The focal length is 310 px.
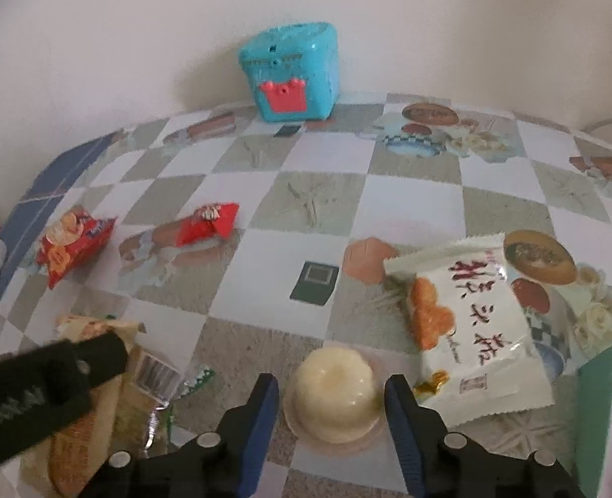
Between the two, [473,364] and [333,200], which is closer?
[473,364]

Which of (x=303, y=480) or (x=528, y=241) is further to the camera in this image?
(x=528, y=241)

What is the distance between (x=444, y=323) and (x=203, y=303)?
127mm

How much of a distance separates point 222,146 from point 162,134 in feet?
0.422

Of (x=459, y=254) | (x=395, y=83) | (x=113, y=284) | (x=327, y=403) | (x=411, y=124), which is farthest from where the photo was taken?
(x=395, y=83)

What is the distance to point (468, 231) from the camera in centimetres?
16.8

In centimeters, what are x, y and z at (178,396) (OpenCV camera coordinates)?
(-6.1, 6.6, 12.3)

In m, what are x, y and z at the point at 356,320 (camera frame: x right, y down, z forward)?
(0.024, 0.034, 0.145)

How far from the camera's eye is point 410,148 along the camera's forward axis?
0.755ft

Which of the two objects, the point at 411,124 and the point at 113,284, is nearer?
the point at 113,284

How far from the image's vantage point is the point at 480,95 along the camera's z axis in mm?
268

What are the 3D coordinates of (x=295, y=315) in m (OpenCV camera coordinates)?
(-0.006, 0.033, 0.154)

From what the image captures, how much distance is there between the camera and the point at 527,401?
0.092 metres

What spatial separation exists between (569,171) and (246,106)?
13.53 inches

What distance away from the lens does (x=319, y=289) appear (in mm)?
160

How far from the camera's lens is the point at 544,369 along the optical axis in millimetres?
98

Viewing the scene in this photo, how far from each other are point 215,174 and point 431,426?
242mm

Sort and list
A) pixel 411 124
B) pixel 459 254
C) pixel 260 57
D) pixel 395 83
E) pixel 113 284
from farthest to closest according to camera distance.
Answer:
pixel 395 83, pixel 411 124, pixel 260 57, pixel 113 284, pixel 459 254

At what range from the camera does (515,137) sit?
0.746 feet

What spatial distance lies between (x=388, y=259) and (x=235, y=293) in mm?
85

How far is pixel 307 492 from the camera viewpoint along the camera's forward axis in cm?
9.8

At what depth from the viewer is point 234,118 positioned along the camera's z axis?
0.325 meters
